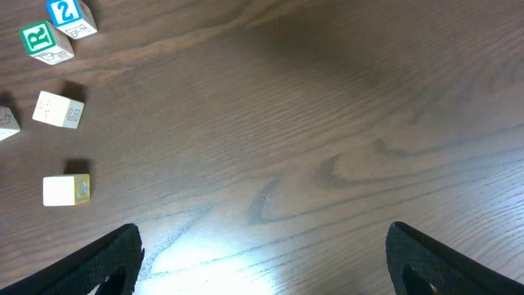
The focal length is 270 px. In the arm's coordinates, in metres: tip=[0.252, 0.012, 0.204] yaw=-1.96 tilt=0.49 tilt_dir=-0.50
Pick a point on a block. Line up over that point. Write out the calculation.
Block: at (59, 110)
Where the gripper would land: (249, 187)
Error right in the image ≈ -0.198 m
Error up in the image ≈ 0.082 m
Image right, in the arm's axes = (cos(yaw), sin(yaw)) = (cos(-1.96), sin(-1.96)) = (-0.379, -0.925)
Image up, in the arm's axes = (-sin(yaw), cos(yaw)) = (0.925, -0.379)
Move = error right × image right + error up × image up = -0.198 × (-0.379, -0.925) + 0.082 × (0.925, -0.379) = (0.151, 0.152) m
Target = tip + move = (0.252, 0.012) + (0.151, 0.152) = (0.403, 0.164) m
Length of the move = √(0.151² + 0.152²) = 0.214 m
Lined up before moving (within 0.02 m)? 0.214 ≥ 0.02, so no
